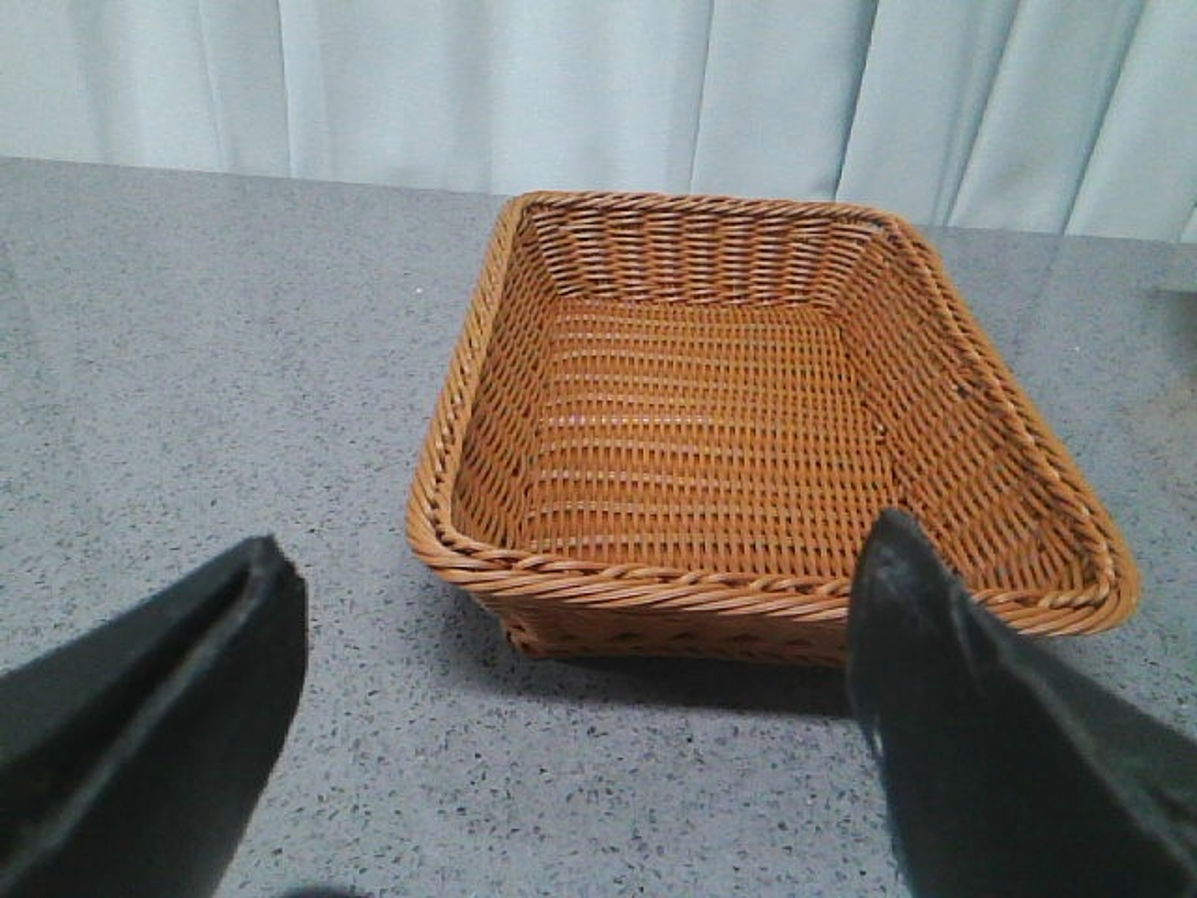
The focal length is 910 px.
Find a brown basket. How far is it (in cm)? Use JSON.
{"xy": [696, 388], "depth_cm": 48.3}
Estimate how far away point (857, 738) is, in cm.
31.4
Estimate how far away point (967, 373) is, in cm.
41.6
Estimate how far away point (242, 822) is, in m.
0.09
